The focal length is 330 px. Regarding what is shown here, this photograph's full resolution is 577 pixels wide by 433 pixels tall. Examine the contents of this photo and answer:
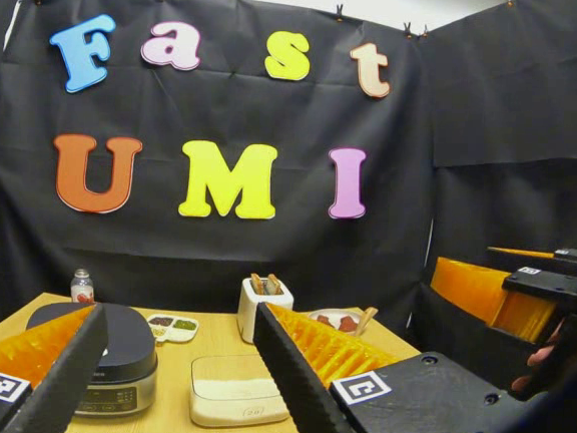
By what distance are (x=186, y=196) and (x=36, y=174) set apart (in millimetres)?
552

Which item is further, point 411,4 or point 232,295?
point 411,4

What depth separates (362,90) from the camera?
1.179 meters

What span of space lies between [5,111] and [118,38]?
1.767 feet

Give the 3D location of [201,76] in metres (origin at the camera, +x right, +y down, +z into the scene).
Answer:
(-0.291, -0.570, 1.015)

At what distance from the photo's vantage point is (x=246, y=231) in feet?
3.729

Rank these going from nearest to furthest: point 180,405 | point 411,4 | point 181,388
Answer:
1. point 180,405
2. point 181,388
3. point 411,4

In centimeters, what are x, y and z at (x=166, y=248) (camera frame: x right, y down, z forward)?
(-41.2, 13.2, 104.4)

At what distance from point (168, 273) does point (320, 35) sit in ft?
3.996

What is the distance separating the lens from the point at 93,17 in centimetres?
82.2

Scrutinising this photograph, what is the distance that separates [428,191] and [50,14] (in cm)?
173.4

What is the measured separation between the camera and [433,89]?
3.988 ft

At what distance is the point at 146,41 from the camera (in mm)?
925

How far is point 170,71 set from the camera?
97.6 centimetres

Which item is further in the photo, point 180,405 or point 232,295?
point 232,295

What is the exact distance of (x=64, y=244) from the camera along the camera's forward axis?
903 mm

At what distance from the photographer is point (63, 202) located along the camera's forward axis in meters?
0.890

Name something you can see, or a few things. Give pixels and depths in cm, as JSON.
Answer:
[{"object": "rice cooker", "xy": [115, 359], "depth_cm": 34.0}]
